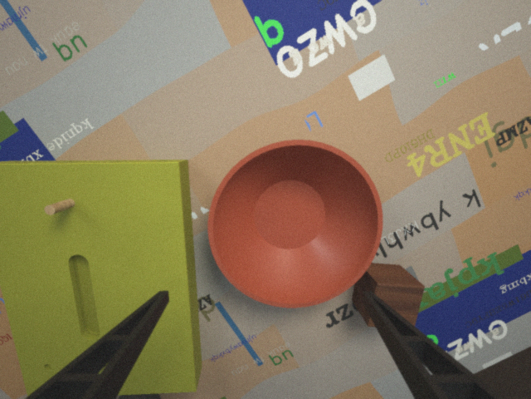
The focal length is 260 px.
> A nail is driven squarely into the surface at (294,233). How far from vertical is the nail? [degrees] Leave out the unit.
0
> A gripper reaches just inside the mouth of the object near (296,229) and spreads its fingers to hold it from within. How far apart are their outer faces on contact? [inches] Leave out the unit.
4
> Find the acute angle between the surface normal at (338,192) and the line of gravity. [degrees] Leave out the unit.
47
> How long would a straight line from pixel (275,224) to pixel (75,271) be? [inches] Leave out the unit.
6
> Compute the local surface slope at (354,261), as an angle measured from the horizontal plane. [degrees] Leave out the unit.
59
